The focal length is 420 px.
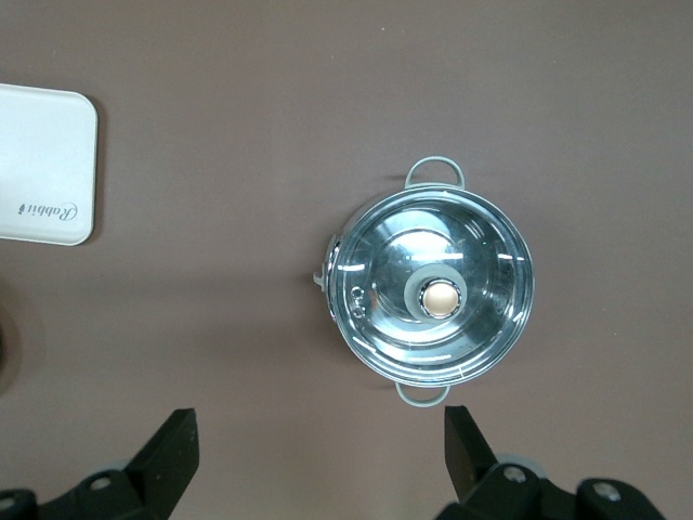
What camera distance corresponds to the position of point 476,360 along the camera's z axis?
20.38 inches

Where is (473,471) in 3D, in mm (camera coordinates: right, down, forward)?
(34, 58, 114)

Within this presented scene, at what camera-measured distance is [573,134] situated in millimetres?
597

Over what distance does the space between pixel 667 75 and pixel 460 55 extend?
0.961 feet

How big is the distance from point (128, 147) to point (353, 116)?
0.33 metres

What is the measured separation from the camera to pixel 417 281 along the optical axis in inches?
18.00

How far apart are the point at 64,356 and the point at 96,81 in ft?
1.37

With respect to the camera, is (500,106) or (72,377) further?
(72,377)

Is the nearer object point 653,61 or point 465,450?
point 465,450

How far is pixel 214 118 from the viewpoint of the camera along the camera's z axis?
60.1cm

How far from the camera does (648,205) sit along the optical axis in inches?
23.91

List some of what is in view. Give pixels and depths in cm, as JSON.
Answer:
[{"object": "lidded steel pot", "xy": [431, 288], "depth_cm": 44.1}]

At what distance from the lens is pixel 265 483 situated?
665 mm

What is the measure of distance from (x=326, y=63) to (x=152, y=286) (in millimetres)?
416

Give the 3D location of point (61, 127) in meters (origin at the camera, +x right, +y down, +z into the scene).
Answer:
(-0.417, -0.195, 0.601)

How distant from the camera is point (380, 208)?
0.48 metres

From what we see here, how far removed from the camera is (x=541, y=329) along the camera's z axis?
631mm

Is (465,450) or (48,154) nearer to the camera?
(465,450)
